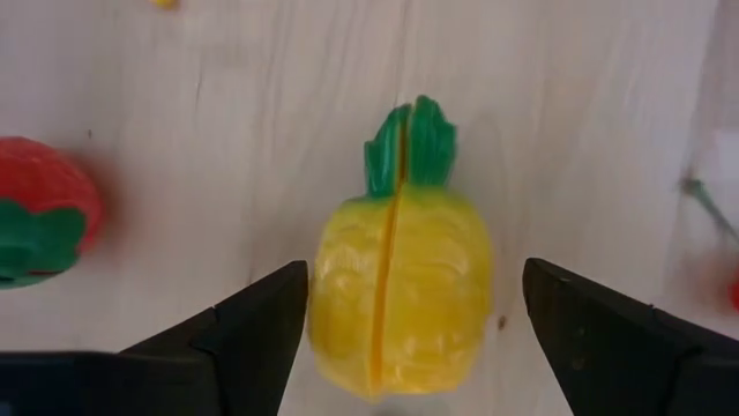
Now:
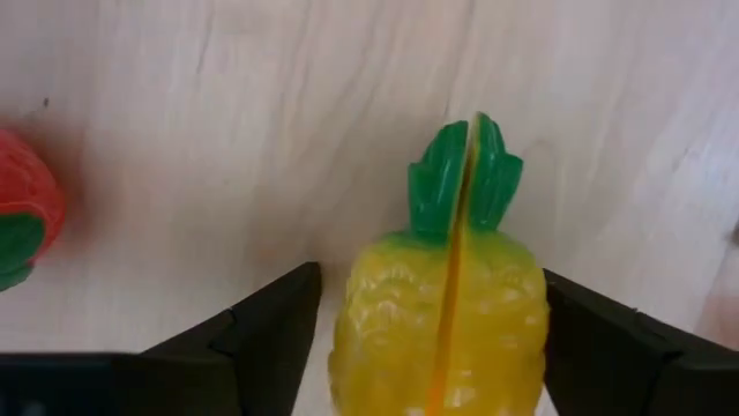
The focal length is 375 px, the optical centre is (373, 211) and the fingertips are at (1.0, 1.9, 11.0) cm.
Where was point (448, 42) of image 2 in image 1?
[392, 46]
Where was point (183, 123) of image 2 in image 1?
[188, 140]
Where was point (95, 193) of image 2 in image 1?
[127, 203]
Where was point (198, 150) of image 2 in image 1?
[201, 160]
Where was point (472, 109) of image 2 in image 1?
[417, 94]
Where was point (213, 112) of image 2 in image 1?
[210, 130]
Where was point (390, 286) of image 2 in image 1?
[345, 234]
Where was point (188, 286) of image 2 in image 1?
[201, 270]
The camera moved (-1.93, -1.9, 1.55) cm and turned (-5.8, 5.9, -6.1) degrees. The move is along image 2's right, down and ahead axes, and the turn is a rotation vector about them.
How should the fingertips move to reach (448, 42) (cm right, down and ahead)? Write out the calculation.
Match in image 1: (392, 46)
Lens distortion: small
Corrected for the turn = (392, 46) rotated by (5.8, -5.9, 6.1) degrees = (374, 0)
Shift in x = 374 - 448 = -74 px
Pixels from centre = 374 - 373 = 1 px
Depth = (focal length * move right - pixels from centre * move ahead) / shift = (375 * (-1.93) - 1 * 1.55) / (-74) = (-723.75 - 1.55) / (-74) = -725.3 / (-74) = 9.8 cm
Right of the camera = (x - centre x) * depth / focal length = (448 - 373) * 9.8 / 375 = 2.0 cm
Down from the camera = (y - centre y) * depth / focal length = (42 - 211) * 9.8 / 375 = -4.4 cm
From the fingertips = (right, down, depth) - fingertips = (2.0, -4.4, 9.8) - (1.0, 1.9, 11.0) = (1.0, -6.3, -1.2) cm
Between the fingers? no
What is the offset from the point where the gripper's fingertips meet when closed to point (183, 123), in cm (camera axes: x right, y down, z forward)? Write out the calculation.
Match in image 1: (188, 140)
Lens distortion: small
Corrected for the turn = (188, 140) rotated by (5.8, -5.9, 6.1) degrees = (143, 71)
Shift in y = 71 - 123 = -52 px
Pixels from centre = 71 - 211 = -140 px
Depth = (focal length * move down - pixels from centre * move ahead) / shift = (375 * (-1.9) - (-140) * 1.55) / (-52) = (-712.5 - (-217)) / (-52) = -495.5 / (-52) = 9.5 cm
Right of the camera = (x - centre x) * depth / focal length = (183 - 373) * 9.5 / 375 = -4.8 cm
Down from the camera = (y - centre y) * depth / focal length = (123 - 211) * 9.5 / 375 = -2.2 cm
From the fingertips = (right, down, depth) - fingertips = (-4.8, -2.2, 9.5) - (1.0, 1.9, 11.0) = (-5.8, -4.1, -1.5) cm
Between the fingers? no
